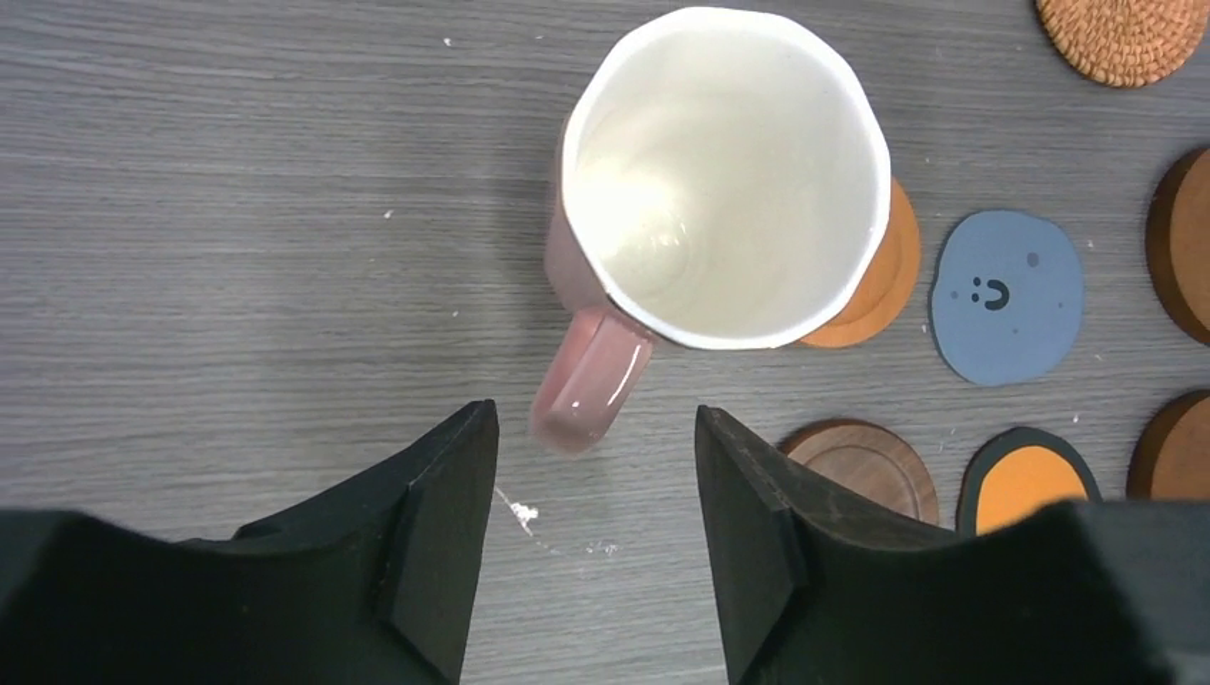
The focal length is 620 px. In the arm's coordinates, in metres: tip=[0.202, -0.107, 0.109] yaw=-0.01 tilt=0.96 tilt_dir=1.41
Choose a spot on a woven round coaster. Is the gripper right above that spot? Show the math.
Woven round coaster: at (1127, 42)
Going straight down, the gripper lands at: (591, 420)
Gap right in the image ≈ 0.286 m
Gap up in the image ≈ 0.179 m
Image right, in the arm's axes = (cos(yaw), sin(yaw)) = (cos(-0.01), sin(-0.01)) = (1.000, -0.010)
Image up, in the arm's axes = (-sin(yaw), cos(yaw)) = (0.010, 1.000)
Move = gap right × image right + gap up × image up = 0.286 × (1.000, -0.010) + 0.179 × (0.010, 1.000) = (0.288, 0.176) m
Goal = tip + move = (0.202, -0.107) + (0.288, 0.176) = (0.490, 0.069) m
Length of the move = √(0.288² + 0.176²) = 0.338 m
Lined up (within 0.02 m)? 0.338 ≥ 0.02, so no
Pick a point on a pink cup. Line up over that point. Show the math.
Pink cup: at (724, 160)
Going straight down, the gripper lands at: (591, 420)
Gap right in the image ≈ 0.049 m
Gap up in the image ≈ 0.079 m
Image right, in the arm's axes = (cos(yaw), sin(yaw)) = (cos(-0.01), sin(-0.01)) = (1.000, -0.010)
Image up, in the arm's axes = (-sin(yaw), cos(yaw)) = (0.010, 1.000)
Move = gap right × image right + gap up × image up = 0.049 × (1.000, -0.010) + 0.079 × (0.010, 1.000) = (0.050, 0.079) m
Goal = tip + move = (0.202, -0.107) + (0.050, 0.079) = (0.252, -0.028) m
Length of the move = √(0.050² + 0.079²) = 0.093 m
Lined up before the move (within 0.02 m)? 0.093 ≥ 0.02, so no
